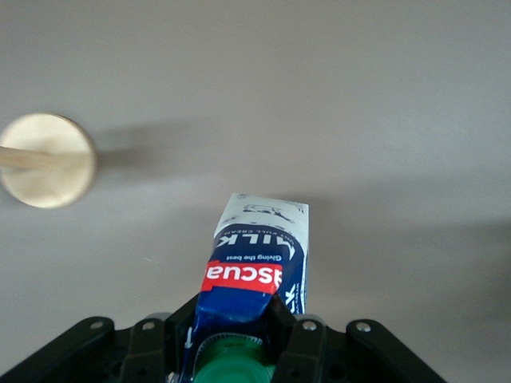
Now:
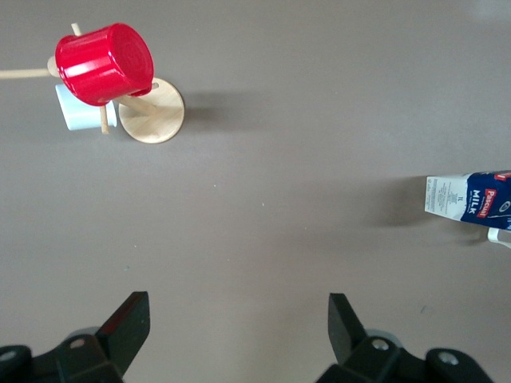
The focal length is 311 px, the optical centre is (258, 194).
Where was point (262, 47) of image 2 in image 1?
[195, 56]
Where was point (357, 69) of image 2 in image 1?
[335, 72]
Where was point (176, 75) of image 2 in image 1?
[78, 107]
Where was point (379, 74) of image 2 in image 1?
[368, 77]
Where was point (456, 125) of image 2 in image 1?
[490, 138]
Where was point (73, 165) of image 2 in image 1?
out of view
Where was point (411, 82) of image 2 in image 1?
[416, 83]
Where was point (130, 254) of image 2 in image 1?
hidden
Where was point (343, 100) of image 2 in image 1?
[321, 119]
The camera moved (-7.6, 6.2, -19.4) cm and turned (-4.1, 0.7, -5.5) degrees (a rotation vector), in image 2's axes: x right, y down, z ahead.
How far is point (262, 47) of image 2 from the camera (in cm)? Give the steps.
Same point in image 1: (195, 56)
Lens distortion: small
Without the rotation = (195, 56) rotated by (4.1, -0.7, 5.5) degrees = (204, 22)
Parallax in x = 204 - 262 = -58 px
Pixels from centre = 204 - 258 = -54 px
Depth = (focal length × move right - pixels from centre × move ahead) / parallax = (311 × (-7.6) - (-54) × (-19.4)) / (-58) = (-2363.6 - 1047.6) / (-58) = -3411.2 / (-58) = 58.8 cm
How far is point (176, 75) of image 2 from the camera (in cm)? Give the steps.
Same point in image 1: (78, 107)
Lens distortion: small
Without the rotation = (78, 107) rotated by (4.1, -0.7, 5.5) degrees = (79, 64)
Parallax in x = 79 - 176 = -97 px
Pixels from centre = 79 - 258 = -179 px
Depth = (focal length × move right - pixels from centre × move ahead) / parallax = (311 × (-7.6) - (-179) × (-19.4)) / (-97) = (-2363.6 - 3472.6) / (-97) = -5836.2 / (-97) = 60.2 cm
